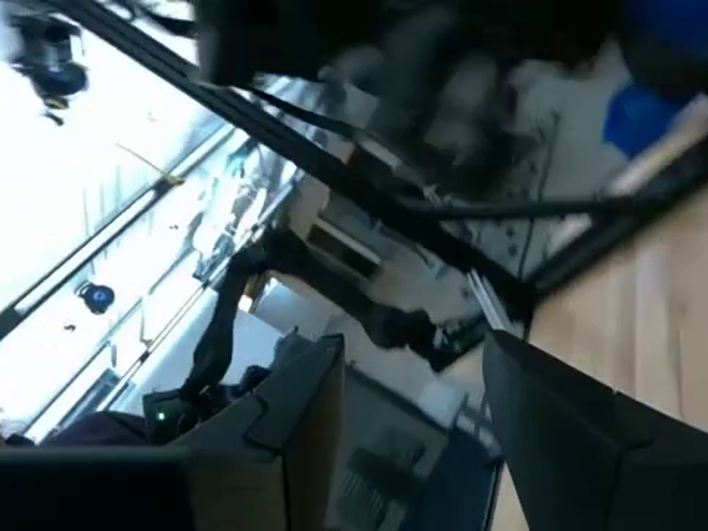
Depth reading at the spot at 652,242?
0.53 m
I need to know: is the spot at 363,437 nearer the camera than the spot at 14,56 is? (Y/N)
Y
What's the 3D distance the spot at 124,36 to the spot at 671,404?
0.78 m
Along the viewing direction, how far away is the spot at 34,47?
2.62 m
